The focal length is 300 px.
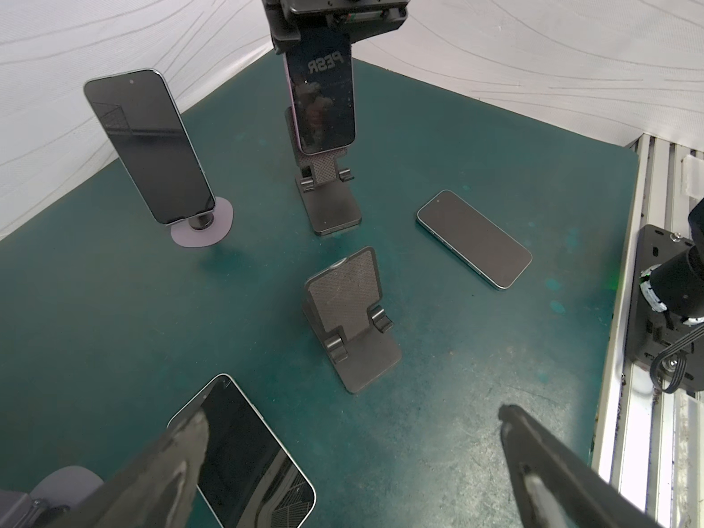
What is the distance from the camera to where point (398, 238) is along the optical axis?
411 millimetres

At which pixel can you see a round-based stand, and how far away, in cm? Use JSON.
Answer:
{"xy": [211, 229], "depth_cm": 41.8}

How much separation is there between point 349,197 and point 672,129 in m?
0.537

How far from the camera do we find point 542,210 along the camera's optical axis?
1.410 ft

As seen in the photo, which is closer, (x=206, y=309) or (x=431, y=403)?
(x=431, y=403)

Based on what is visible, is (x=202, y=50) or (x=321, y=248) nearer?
(x=321, y=248)

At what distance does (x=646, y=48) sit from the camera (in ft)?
1.408

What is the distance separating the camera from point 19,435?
0.302 metres

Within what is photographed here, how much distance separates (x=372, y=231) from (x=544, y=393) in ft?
0.855

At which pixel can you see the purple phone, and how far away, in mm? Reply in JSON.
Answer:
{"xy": [323, 98], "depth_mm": 318}

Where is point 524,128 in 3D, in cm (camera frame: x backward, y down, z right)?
(-51.5, -22.0, 29.8)

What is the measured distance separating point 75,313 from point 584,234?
654mm

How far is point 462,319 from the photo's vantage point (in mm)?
355

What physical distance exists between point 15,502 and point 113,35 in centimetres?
51.5

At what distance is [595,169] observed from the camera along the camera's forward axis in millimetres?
467

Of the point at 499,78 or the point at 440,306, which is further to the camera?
the point at 499,78

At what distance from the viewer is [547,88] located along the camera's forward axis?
0.530m

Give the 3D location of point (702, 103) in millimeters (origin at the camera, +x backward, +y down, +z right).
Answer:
(-440, -224, 524)

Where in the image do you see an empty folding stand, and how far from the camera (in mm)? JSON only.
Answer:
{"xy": [349, 321], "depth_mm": 292}

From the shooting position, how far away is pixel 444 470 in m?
0.287
